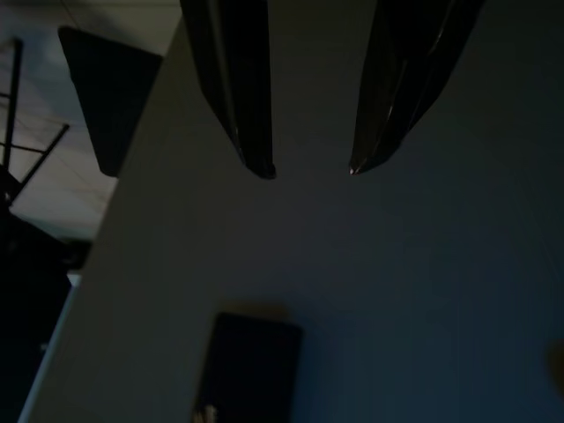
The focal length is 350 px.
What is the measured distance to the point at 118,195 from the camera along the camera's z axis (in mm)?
305

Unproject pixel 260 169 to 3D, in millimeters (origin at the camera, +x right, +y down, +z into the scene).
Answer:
(-6, -13, 98)

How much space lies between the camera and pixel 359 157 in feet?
0.32

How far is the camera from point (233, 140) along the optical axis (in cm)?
8.5

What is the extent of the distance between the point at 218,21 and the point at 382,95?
0.04 m

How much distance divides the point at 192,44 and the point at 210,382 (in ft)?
0.63

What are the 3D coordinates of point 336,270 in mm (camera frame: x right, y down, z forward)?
(39, 40, 255)

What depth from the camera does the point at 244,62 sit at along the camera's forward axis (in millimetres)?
67

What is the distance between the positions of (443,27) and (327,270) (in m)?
0.21

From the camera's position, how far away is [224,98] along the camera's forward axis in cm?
7.3

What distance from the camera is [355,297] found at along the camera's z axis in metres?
0.24

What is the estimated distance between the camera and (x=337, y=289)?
0.812ft

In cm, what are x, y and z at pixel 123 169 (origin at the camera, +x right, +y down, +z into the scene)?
(-14.4, -4.2, 31.9)

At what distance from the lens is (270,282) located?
0.25m

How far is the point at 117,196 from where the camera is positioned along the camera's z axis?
304 mm
